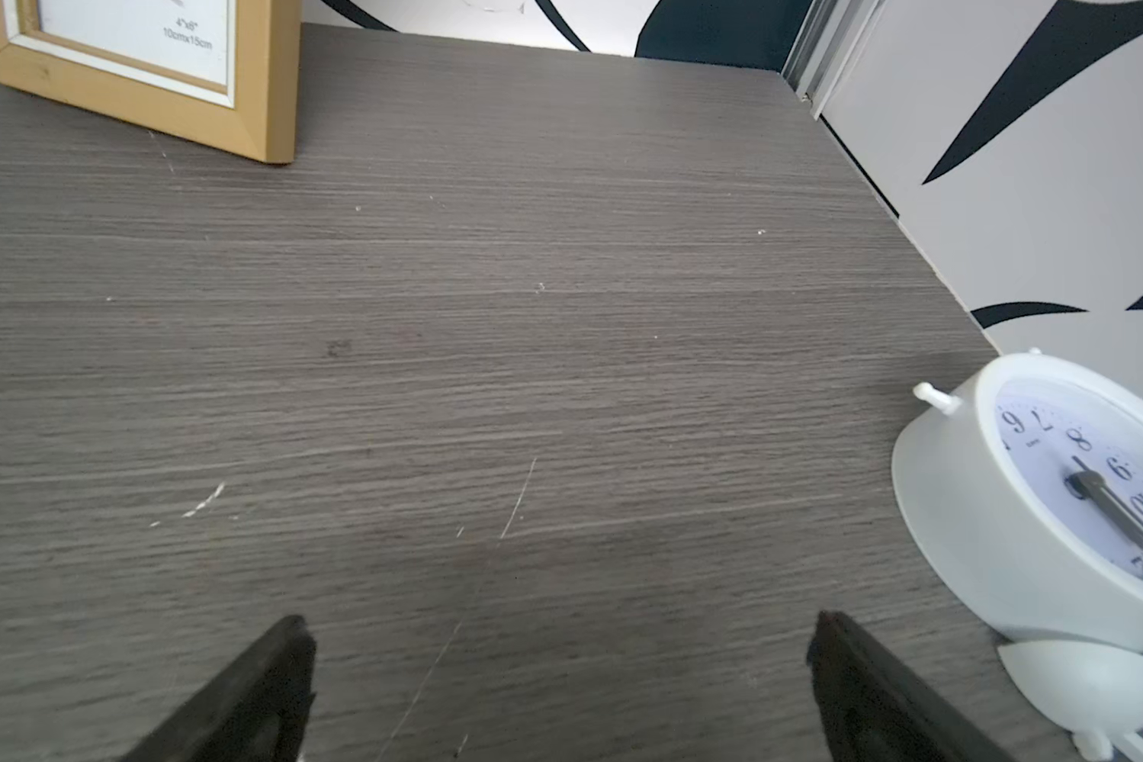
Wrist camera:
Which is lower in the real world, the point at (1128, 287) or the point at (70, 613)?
The point at (70, 613).
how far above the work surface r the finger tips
Around 2.2 inches.
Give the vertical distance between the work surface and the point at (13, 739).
Around 0.0 inches.
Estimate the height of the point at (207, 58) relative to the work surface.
Around 1.4 inches.
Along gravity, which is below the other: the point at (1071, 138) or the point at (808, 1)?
The point at (808, 1).
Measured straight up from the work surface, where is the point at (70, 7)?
Around 1.6 inches.
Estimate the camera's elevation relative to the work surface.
Around 6.2 inches.
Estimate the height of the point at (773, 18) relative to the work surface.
Around 0.8 inches.
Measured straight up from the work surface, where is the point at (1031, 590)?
Around 0.8 inches.
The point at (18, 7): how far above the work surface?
Around 1.5 inches.
